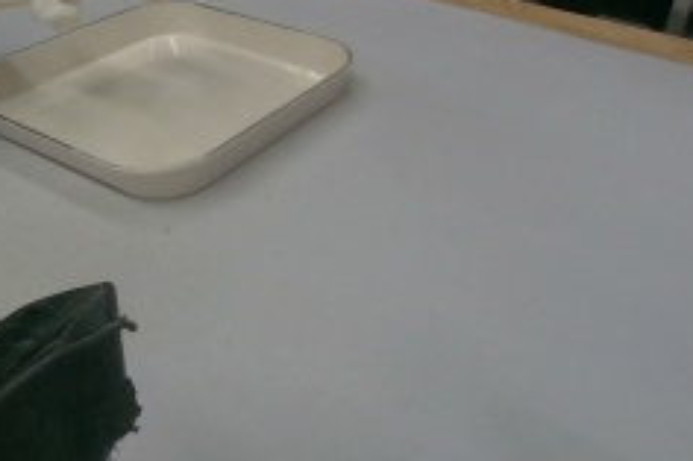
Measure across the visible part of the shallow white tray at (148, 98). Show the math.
Physical span: about 15.7 cm
Edge pixels: (32, 149), (323, 38)
Span in pixels = sqrt((323 - 32)^2 + (149 - 38)^2) = 311 px
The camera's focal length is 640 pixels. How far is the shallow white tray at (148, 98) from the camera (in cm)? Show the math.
Depth = focal length * physical span / span in pixels = 640 * 15.7 / 311 = 32.3 cm
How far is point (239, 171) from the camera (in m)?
0.28
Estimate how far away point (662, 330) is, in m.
0.21
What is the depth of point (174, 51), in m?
0.37
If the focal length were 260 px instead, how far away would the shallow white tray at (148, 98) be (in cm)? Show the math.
Depth = focal length * physical span / span in pixels = 260 * 15.7 / 311 = 13.1 cm
